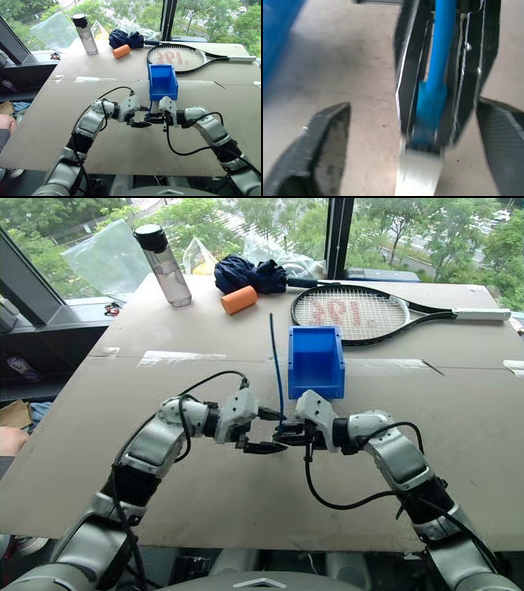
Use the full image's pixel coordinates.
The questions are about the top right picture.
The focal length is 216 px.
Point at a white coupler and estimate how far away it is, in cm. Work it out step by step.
Location: (419, 176)
Endpoints: (397, 169), (439, 176)
Size in the image = sqrt((439 - 397)^2 + (176 - 169)^2) = 43 px
True size: about 1.8 cm
Distance from the camera = focal length * true size / size in the image = 216 * 1.8 / 43 = 9.0 cm
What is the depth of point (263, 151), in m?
0.129
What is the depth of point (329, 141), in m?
0.070
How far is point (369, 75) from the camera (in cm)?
16.6
